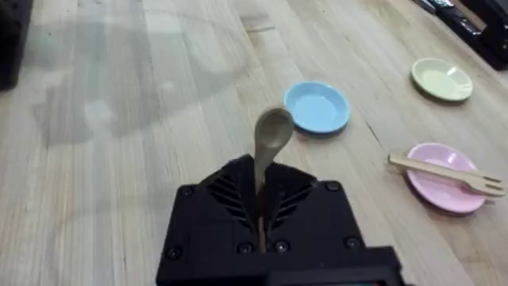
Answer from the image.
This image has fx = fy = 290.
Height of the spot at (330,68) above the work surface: 0 mm
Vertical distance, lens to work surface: 254 mm
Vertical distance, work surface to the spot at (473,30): 17 mm
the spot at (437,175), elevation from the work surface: 16 mm
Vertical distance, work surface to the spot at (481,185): 19 mm
